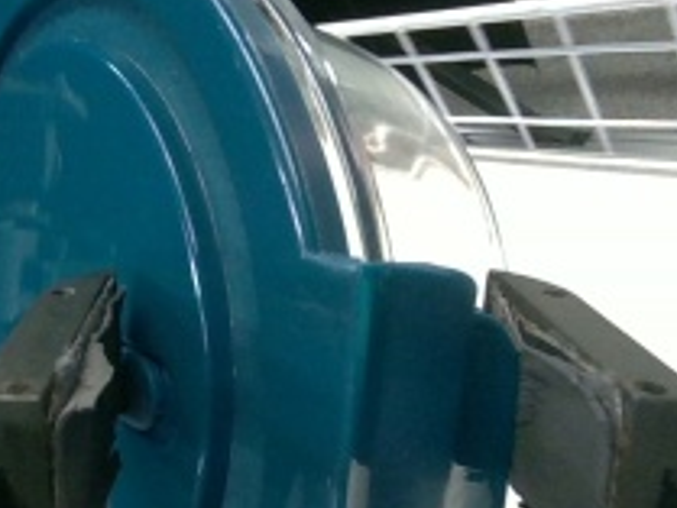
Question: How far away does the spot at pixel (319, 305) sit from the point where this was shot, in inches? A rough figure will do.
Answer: 3

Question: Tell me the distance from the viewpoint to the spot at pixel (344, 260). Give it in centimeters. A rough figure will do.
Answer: 7

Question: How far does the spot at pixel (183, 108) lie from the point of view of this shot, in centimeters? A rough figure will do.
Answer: 9

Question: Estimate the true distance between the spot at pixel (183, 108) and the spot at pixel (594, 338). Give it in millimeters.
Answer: 56

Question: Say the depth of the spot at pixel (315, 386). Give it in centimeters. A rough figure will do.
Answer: 7

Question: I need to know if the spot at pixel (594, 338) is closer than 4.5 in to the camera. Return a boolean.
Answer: True

